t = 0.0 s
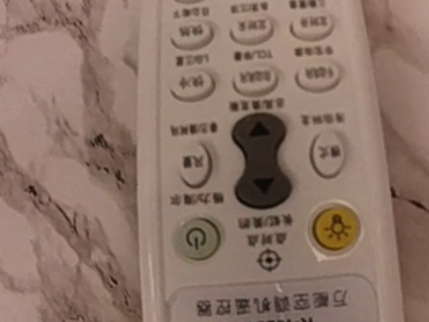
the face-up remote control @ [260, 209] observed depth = 8.5 cm
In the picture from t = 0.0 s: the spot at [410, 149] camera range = 10.6 cm
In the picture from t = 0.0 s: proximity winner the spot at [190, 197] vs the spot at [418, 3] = the spot at [190, 197]
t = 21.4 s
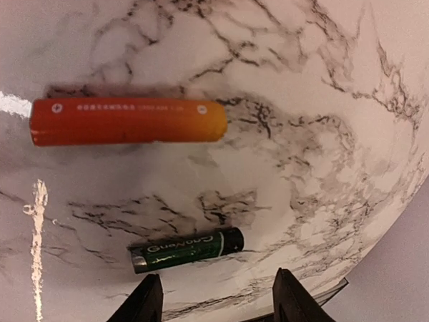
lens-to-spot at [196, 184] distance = 7.6 cm
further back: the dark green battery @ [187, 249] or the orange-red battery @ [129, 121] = the dark green battery
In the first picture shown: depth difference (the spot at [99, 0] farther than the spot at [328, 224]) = 4.4 cm
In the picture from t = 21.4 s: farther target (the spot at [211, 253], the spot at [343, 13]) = the spot at [211, 253]
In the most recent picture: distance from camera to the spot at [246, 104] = 6.8 cm
